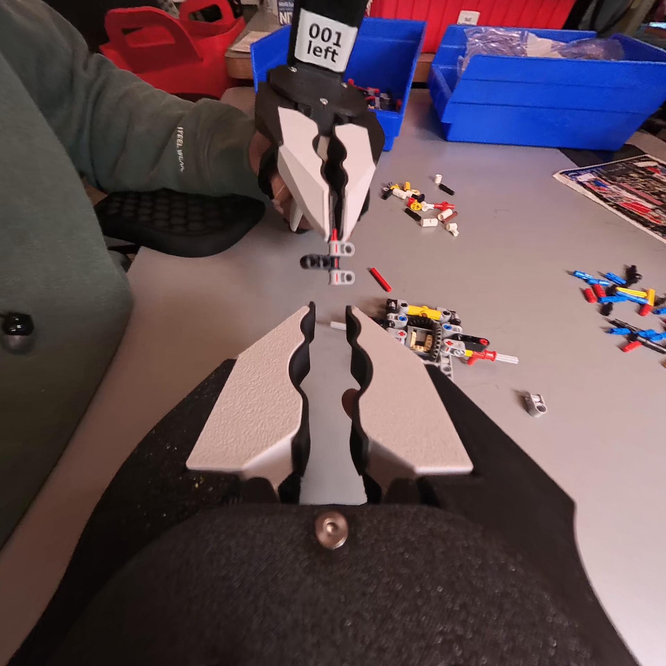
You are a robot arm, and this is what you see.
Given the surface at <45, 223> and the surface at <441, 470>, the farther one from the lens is the surface at <45, 223>.
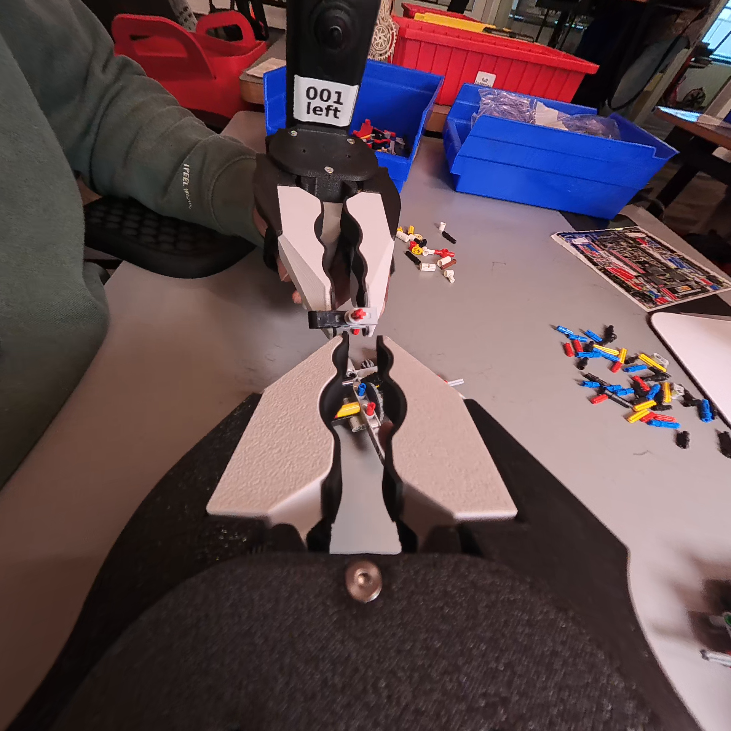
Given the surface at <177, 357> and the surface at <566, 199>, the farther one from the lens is the surface at <566, 199>.
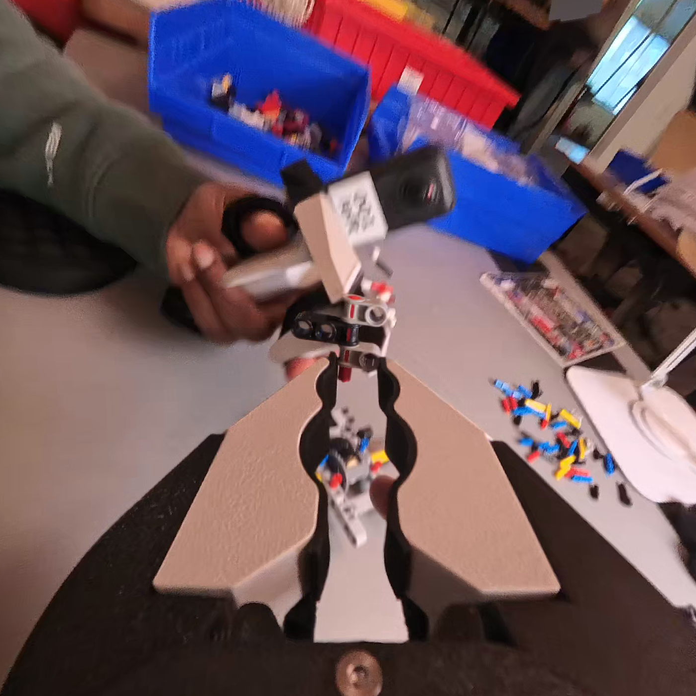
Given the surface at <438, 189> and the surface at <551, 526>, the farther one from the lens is the surface at <438, 189>.
